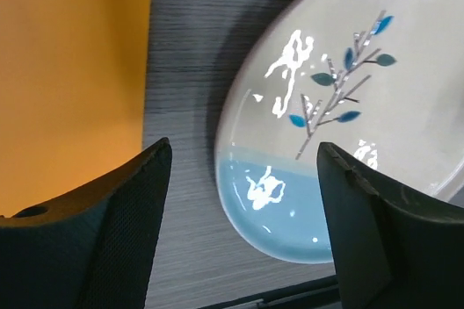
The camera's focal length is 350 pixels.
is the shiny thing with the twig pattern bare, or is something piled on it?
it looks bare, with nothing piled on the part you can see.
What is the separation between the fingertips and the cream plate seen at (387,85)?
around 3.8 inches
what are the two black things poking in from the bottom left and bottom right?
gripper fingers
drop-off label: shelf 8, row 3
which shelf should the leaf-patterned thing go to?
it should go to shelf 8.
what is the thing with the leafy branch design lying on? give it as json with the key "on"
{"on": "grey wood-look surface"}
